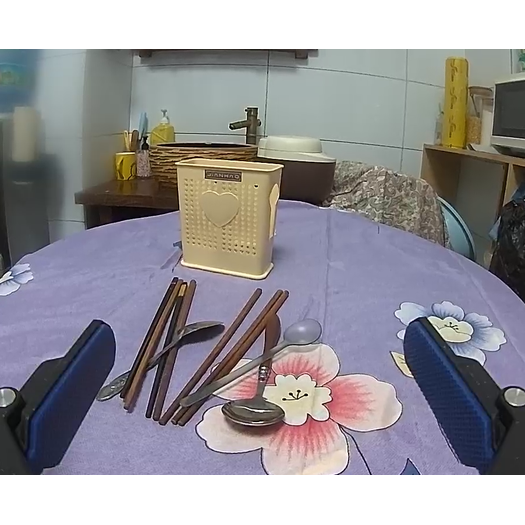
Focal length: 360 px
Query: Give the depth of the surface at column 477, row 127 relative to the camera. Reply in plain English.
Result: It's 108.5 cm away.
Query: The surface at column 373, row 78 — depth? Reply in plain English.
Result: That's 128.0 cm.
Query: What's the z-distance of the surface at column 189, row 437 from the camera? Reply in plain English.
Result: Roughly 23.5 cm.
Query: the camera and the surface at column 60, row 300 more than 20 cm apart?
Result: yes
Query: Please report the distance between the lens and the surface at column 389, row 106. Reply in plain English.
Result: Maybe 132.0 cm.
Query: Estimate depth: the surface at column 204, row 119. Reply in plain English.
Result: Around 137.1 cm.
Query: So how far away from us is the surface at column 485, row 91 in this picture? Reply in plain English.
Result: That's 102.9 cm.
